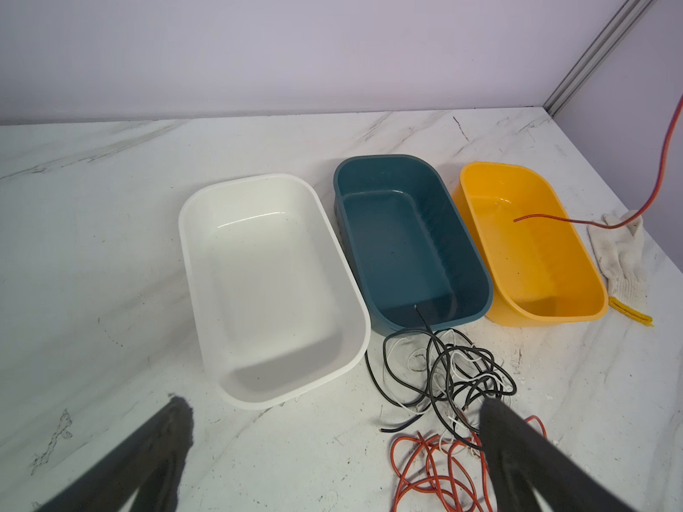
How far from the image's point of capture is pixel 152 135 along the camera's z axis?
0.447 m

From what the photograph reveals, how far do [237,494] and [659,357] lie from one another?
1.931ft

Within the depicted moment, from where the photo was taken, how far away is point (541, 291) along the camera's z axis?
1.446 feet

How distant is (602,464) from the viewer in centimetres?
34.4

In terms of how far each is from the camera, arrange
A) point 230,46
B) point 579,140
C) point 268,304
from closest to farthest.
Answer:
point 268,304, point 230,46, point 579,140

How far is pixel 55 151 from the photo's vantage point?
1.320ft

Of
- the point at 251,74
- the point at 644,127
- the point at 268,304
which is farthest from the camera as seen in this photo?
the point at 644,127

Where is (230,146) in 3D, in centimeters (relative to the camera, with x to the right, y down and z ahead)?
(-18.2, -16.7, 46.6)

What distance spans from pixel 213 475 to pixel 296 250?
0.794 feet

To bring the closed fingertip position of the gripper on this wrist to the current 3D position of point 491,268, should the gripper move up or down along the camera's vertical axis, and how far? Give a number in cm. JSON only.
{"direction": "up", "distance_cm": 3.5}

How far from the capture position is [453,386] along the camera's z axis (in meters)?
0.338

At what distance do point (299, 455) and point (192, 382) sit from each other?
13.2cm

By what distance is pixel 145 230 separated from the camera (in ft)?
1.223

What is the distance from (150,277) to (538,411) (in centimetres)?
49.9

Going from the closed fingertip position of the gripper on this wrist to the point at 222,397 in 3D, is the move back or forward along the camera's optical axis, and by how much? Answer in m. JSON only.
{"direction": "forward", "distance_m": 0.152}

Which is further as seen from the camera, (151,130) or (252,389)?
(151,130)

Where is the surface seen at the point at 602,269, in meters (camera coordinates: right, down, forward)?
(0.434, 0.021, 0.486)

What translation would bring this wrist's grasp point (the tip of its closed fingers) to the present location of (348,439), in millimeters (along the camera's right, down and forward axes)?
(8, 132, 213)

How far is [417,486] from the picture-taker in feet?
0.986

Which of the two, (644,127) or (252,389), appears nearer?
(252,389)

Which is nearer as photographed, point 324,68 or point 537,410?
point 537,410

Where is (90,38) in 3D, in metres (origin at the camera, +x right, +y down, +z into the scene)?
(-0.343, -0.278, 0.384)

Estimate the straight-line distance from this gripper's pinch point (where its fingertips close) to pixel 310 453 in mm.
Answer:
246

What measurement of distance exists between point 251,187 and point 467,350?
0.334 meters

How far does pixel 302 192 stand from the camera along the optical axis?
14.93 inches

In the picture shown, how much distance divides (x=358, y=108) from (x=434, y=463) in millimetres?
575

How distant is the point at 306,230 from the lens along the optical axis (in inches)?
15.84
